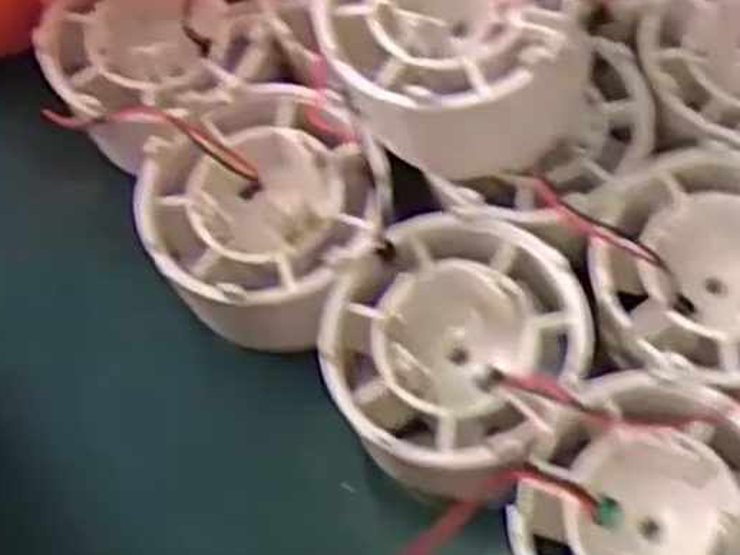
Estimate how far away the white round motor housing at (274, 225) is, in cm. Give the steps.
Opposite edges: (267, 83), (267, 352)
Physical span ≈ 6.0 cm
Span in the image = 352 - 83 = 269 px
Focal length ≈ 1140 px
Depth = focal length × physical span / span in the image = 1140 × 6.0 / 269 = 25.4 cm
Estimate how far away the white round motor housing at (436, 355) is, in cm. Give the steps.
Opposite edges: (361, 446), (561, 255)
Physical span ≈ 5.8 cm
Span in the image = √((561 - 361)² + (446 - 255)²) = 277 px
Depth = focal length × physical span / span in the image = 1140 × 5.8 / 277 = 23.9 cm
